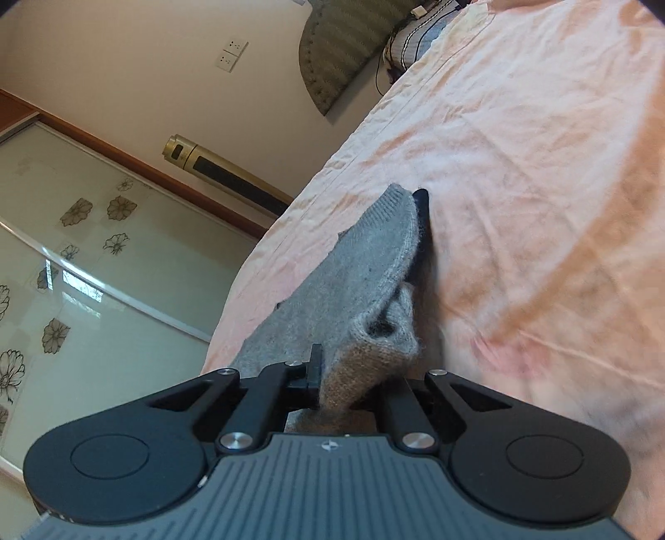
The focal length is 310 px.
Tell me the distance from the viewpoint to point <391, 89>.
49.5 centimeters
For this image, determine the depth of point <265, 96>.
119.2 centimeters
Point <483, 372> is how far from the camera?
13.2 centimeters
dist point <483, 372> to point <391, 89>?
54.1 centimeters
Which is farther away in this picture, point <554, 116> or point <417, 73>?
Point <417, 73>
Going by depth from the camera, is point <482, 92> the nearer one relative to point <464, 350>? Reply YES or NO.
NO
Estimate the real-world distance between point <554, 116> and point <464, 350>.
16.5 centimeters
